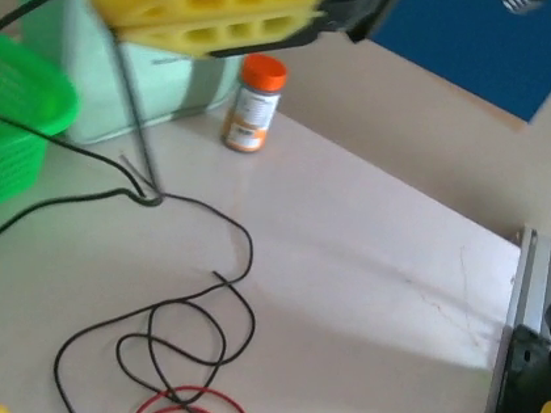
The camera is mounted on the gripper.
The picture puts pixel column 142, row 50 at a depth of 533 mm.
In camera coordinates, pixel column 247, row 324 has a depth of 446 mm.
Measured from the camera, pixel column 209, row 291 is 459 mm away.
